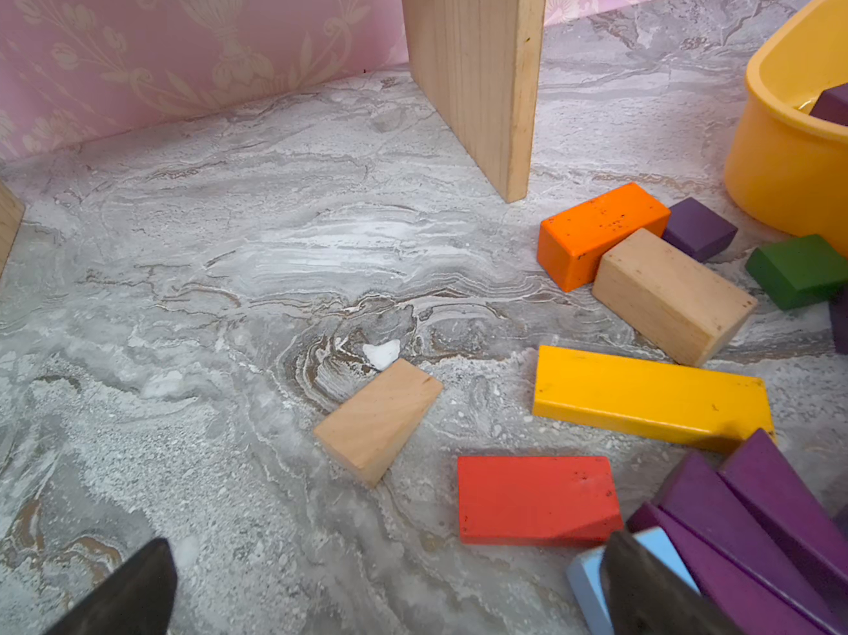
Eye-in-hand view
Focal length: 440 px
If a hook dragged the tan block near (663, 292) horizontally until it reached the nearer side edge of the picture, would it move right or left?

Right

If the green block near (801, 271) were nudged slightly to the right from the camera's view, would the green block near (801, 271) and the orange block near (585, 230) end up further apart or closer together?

Further apart

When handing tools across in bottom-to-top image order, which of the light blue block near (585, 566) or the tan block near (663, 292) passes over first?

The light blue block

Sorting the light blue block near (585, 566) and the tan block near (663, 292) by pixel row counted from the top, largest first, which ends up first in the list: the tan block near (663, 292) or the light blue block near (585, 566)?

The light blue block

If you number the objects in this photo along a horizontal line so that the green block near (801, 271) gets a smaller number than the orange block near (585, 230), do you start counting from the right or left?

Right

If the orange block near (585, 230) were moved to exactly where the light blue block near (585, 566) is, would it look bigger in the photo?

Yes

